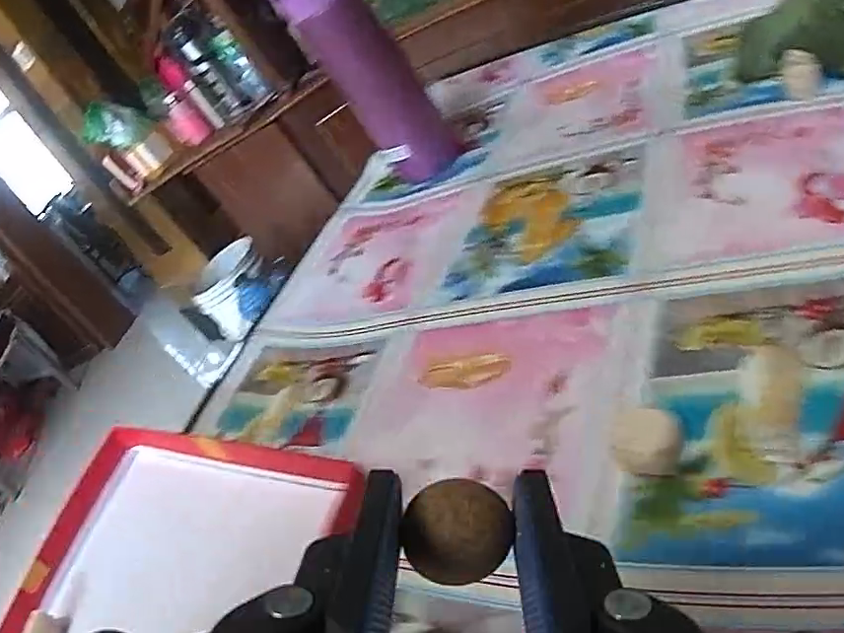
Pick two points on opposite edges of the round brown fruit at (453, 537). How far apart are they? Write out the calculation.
Real span ≈ 2.2 cm
Opposite edges: (431, 582), (481, 483)
Apparent span = √((481 − 431)² + (582 − 483)²) = 111 px
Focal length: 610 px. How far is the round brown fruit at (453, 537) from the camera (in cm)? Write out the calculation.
Distance = focal length × real span / apparent span = 610 × 2.2 / 111 = 12.1 cm
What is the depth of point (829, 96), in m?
0.30
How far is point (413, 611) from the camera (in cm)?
22.5
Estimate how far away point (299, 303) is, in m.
0.46
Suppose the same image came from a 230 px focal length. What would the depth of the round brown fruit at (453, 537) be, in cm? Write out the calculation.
Distance = focal length × real span / apparent span = 230 × 2.2 / 111 = 4.6 cm
